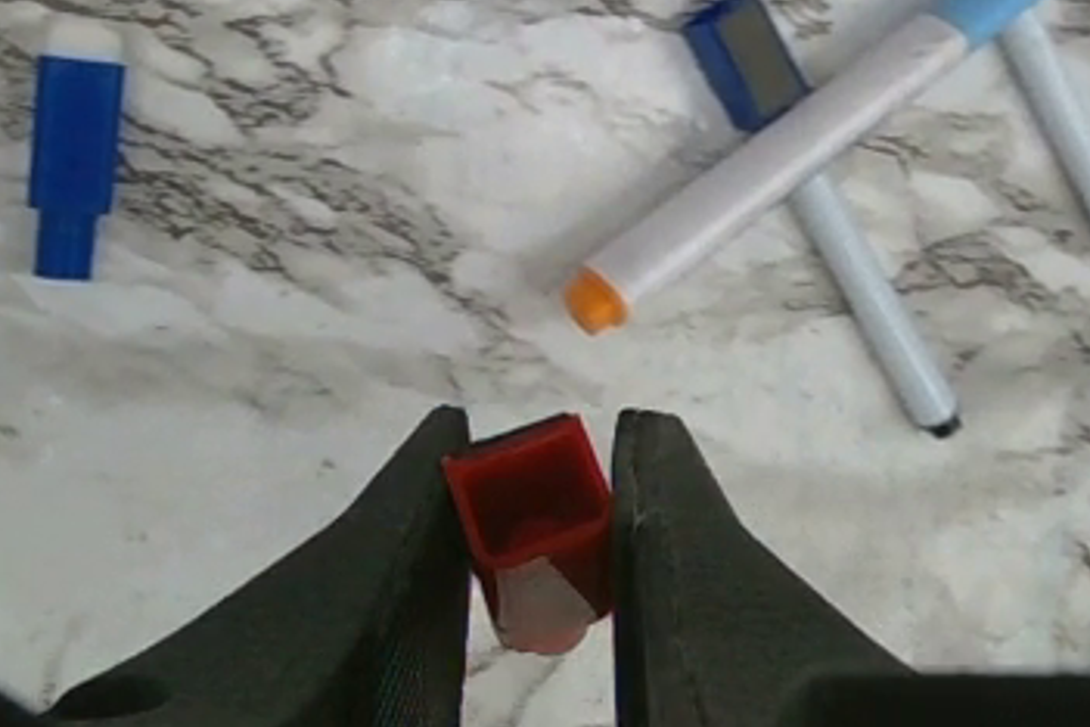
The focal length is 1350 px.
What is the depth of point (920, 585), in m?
0.297
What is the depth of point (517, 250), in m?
0.249
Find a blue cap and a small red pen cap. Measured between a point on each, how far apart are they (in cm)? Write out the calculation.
Blue cap: at (69, 150), depth ≈ 20.5 cm
Small red pen cap: at (535, 511), depth ≈ 12.3 cm
Offset across the image ≈ 8.6 cm
Depth offset = 20.5 − 12.3 = 8.2 cm
Total distance = √(offset across the image² + depth offset²) = √(8.6² + 8.2²) = 11.9 cm
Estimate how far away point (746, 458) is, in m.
0.275
